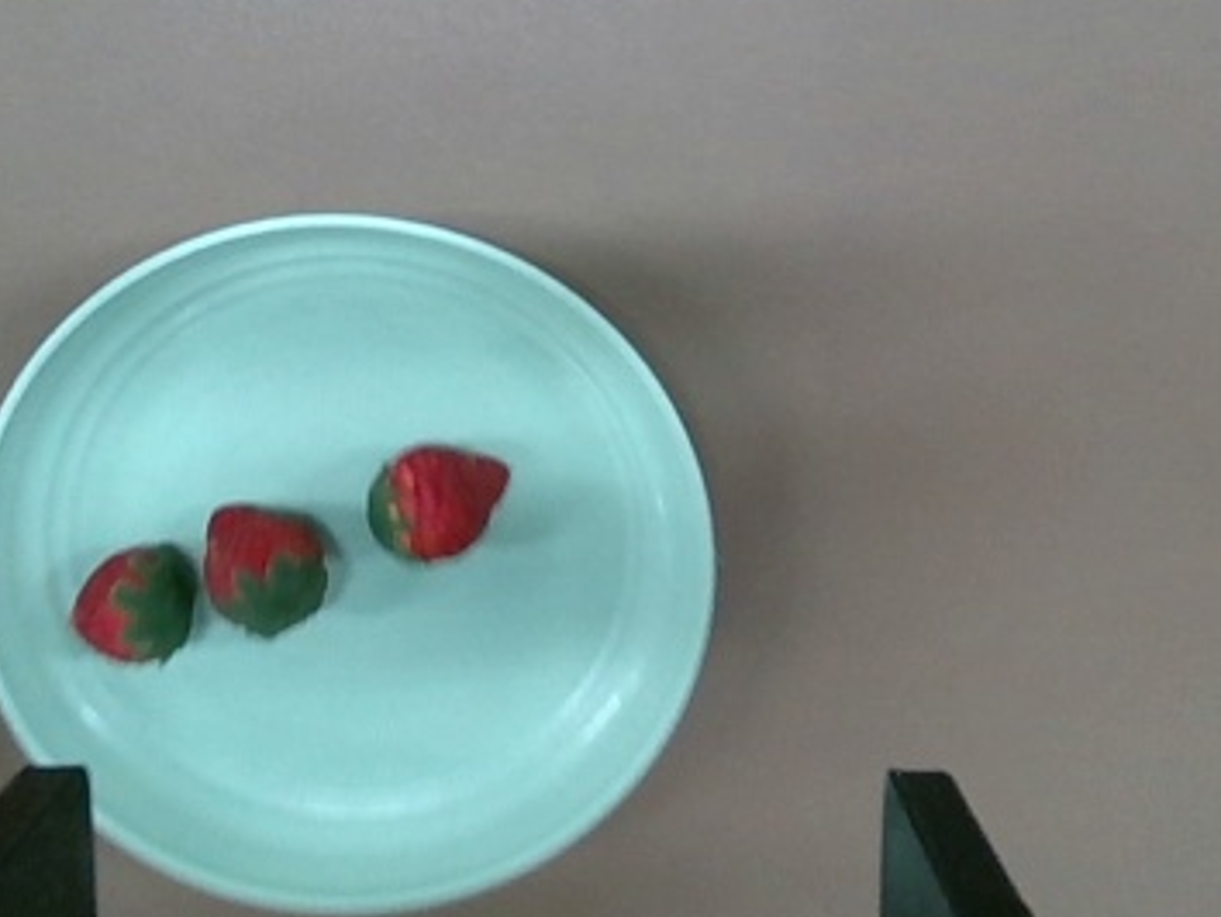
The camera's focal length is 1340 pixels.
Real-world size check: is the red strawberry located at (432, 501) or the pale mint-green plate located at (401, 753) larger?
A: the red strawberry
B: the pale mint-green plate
B
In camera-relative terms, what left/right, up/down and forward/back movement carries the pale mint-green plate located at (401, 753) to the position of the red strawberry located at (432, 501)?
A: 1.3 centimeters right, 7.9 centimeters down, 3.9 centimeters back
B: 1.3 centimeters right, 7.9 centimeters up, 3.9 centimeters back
B
